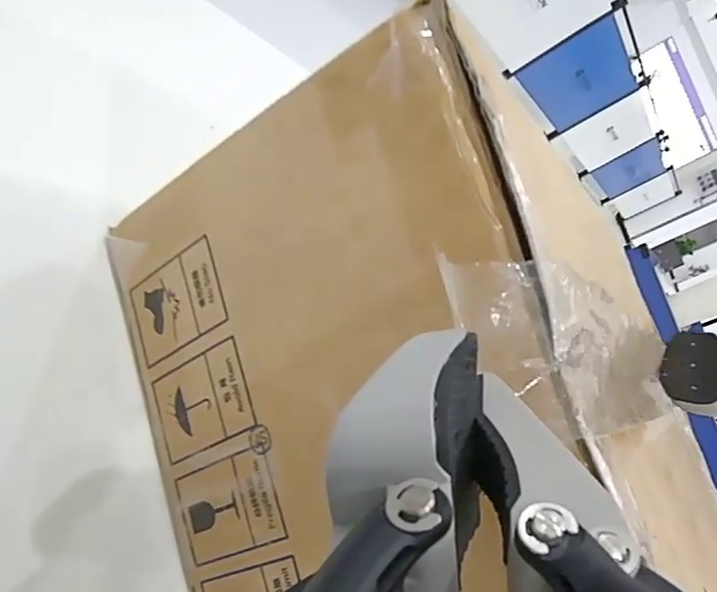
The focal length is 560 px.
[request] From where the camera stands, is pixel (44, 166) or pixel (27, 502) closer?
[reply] Pixel (27, 502)
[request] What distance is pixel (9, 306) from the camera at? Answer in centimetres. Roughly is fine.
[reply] About 21cm
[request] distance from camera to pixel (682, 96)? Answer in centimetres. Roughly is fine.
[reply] About 581cm
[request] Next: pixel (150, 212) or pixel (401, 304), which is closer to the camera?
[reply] Pixel (401, 304)
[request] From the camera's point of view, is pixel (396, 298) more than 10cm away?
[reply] Yes
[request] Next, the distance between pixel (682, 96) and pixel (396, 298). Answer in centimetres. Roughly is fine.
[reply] About 701cm
